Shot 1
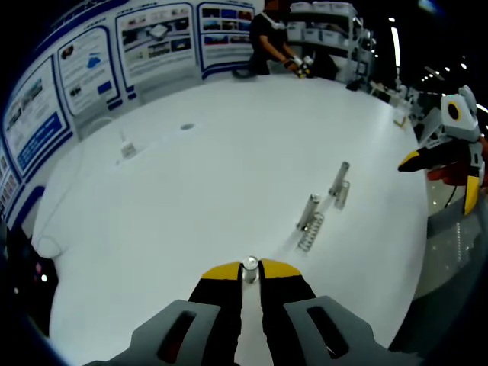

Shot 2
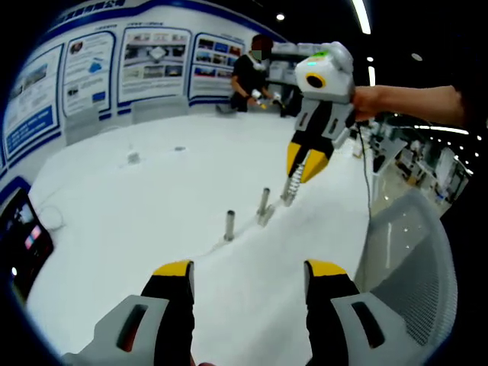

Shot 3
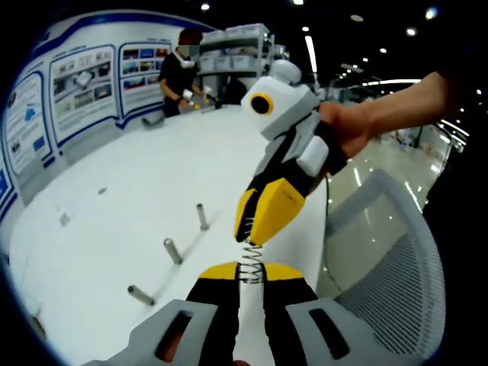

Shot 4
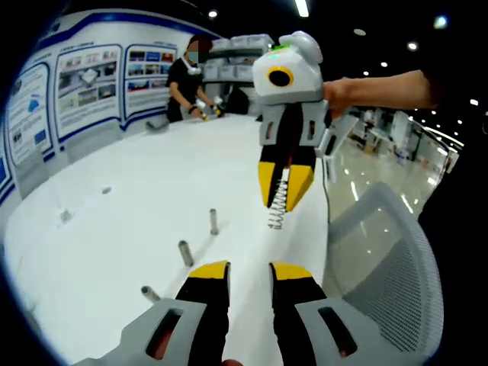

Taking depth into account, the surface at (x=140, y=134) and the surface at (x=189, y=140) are 46.4 cm apart.
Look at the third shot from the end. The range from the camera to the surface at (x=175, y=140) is 58.1 cm.
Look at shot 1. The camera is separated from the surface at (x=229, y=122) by 40.3 cm.
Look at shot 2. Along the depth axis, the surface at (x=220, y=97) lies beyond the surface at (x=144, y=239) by 214.1 cm.
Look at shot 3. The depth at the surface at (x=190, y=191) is 38.0 cm.
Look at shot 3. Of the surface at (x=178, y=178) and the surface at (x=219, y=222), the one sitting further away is the surface at (x=178, y=178).
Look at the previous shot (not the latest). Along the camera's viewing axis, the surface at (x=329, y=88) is 472.3 cm out.
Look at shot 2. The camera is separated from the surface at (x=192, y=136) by 63.6 cm.
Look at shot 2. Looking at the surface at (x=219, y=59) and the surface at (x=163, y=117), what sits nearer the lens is the surface at (x=163, y=117).
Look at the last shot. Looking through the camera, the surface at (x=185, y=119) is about 136.1 cm away.
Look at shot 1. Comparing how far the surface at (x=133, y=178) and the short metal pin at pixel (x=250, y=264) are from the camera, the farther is the surface at (x=133, y=178).
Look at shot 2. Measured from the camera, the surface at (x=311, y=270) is 8.8 cm away.
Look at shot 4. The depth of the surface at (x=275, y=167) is 16.6 cm.
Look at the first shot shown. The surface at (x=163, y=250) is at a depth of 17.2 cm.
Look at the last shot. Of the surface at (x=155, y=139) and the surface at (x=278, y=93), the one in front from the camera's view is the surface at (x=278, y=93).
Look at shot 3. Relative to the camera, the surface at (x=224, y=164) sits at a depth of 49.6 cm.
